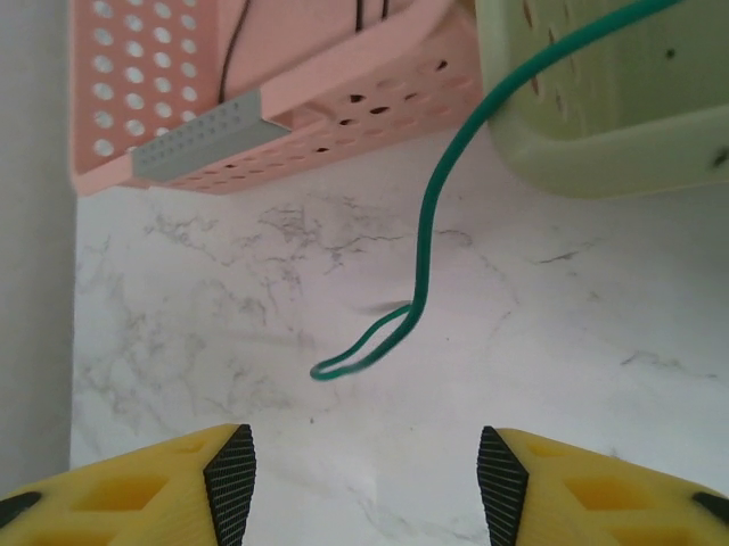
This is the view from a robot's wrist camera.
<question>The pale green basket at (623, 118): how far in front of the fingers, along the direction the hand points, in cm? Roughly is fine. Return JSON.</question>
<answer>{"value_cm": 8}</answer>
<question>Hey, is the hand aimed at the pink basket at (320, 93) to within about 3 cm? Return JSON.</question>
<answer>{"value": false}</answer>
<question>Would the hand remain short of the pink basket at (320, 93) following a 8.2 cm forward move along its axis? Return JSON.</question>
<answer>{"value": false}</answer>
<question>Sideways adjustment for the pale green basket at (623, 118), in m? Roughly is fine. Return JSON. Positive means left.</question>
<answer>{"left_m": -0.08}</answer>
